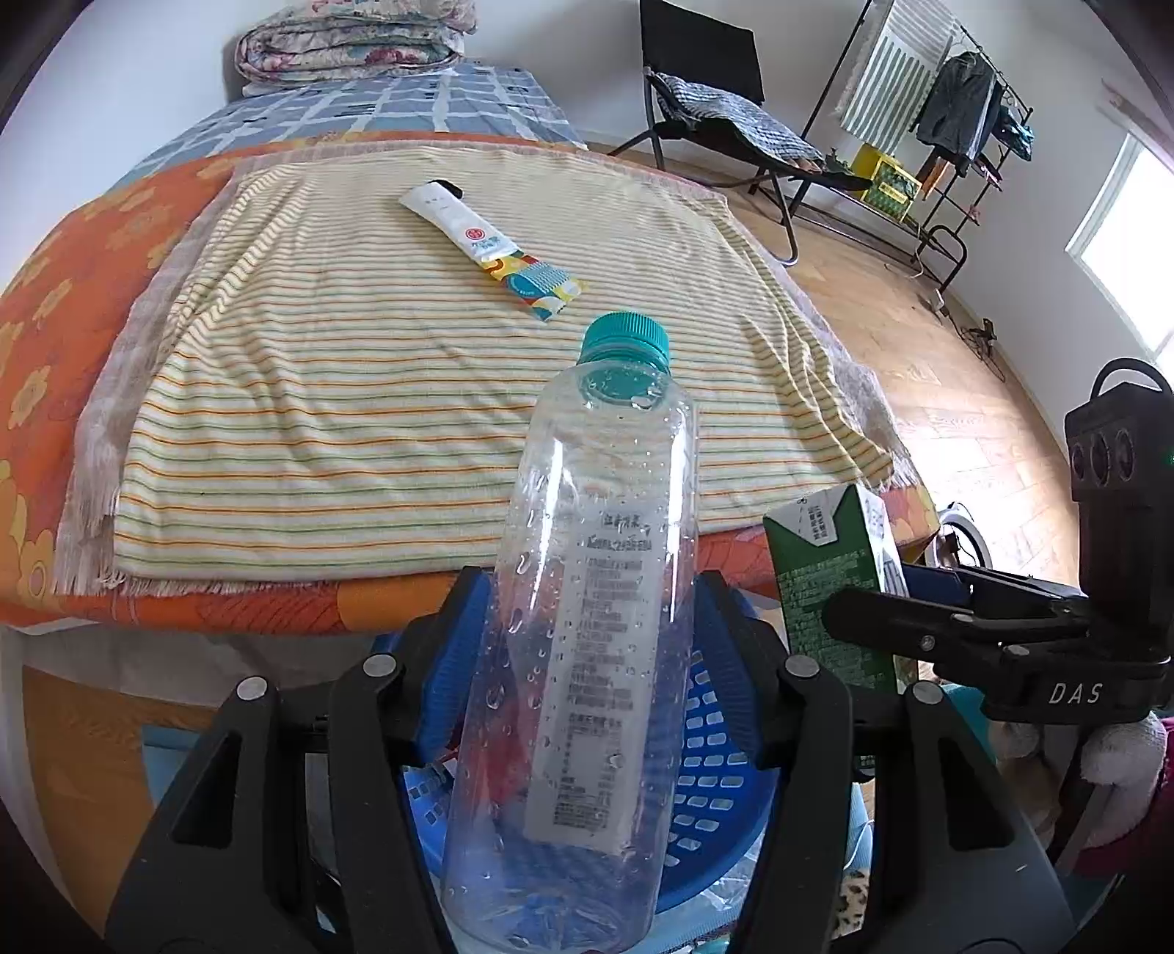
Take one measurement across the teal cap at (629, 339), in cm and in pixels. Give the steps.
Physical size ≈ 2.8 cm
Edge pixels: (584, 335), (669, 344)
Apparent size = √((669 - 584)² + (344 - 335)²) = 85 px
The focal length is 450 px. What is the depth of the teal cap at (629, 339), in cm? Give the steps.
Distance = focal length × physical size / apparent size = 450 × 2.8 / 85 = 14.8 cm
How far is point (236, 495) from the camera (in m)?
0.165
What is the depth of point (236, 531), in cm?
15.7
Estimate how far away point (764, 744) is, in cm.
6.1
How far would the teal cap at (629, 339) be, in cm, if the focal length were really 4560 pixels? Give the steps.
Distance = focal length × physical size / apparent size = 4560 × 2.8 / 85 = 150.2 cm
